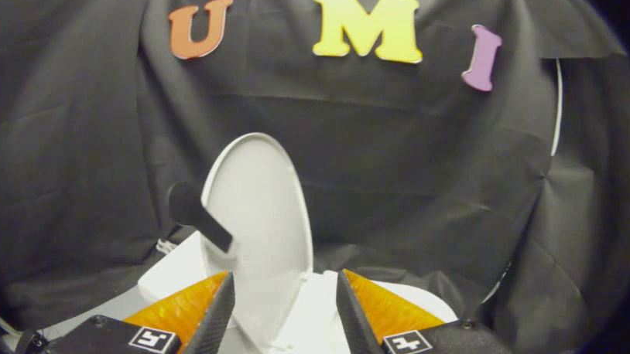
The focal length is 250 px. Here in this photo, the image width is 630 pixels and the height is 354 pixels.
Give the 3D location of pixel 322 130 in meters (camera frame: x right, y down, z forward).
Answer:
(0.031, -0.210, 0.965)

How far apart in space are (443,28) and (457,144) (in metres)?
0.55

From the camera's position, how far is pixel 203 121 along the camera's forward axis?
3.328 ft

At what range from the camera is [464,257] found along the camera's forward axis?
1010 millimetres

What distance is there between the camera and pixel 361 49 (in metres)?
0.78

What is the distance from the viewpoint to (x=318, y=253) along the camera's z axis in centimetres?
123.7

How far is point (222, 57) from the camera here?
87.9 cm

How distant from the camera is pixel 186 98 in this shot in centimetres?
96.1

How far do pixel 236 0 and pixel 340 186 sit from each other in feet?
3.44

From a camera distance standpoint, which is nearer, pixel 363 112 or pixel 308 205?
pixel 363 112

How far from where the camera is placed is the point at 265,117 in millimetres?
975

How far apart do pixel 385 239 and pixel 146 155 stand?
1.28 meters

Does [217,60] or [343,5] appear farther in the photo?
[217,60]

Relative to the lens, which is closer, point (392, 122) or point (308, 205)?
point (392, 122)

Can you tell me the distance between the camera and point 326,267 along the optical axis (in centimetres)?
119.2

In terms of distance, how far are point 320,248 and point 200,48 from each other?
1.25 meters

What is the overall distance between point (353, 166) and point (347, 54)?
511mm

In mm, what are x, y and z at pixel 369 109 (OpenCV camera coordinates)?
(211, -294, 902)

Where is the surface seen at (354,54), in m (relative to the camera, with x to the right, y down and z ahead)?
(0.154, -0.517, 0.809)

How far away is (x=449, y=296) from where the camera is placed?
974 millimetres

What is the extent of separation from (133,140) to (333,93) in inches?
37.48
